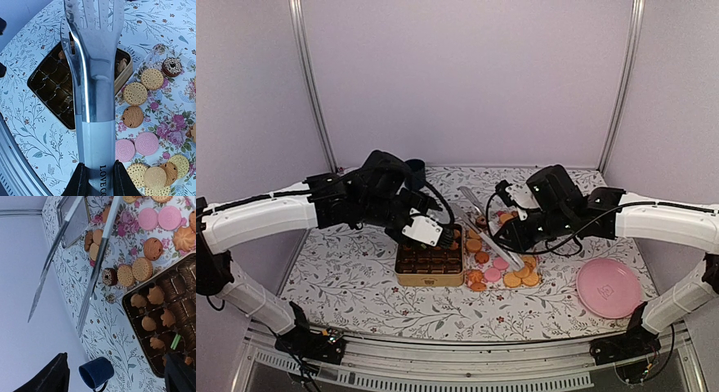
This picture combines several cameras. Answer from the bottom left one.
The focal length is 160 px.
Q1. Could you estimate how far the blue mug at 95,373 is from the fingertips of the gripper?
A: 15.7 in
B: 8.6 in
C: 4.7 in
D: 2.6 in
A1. A

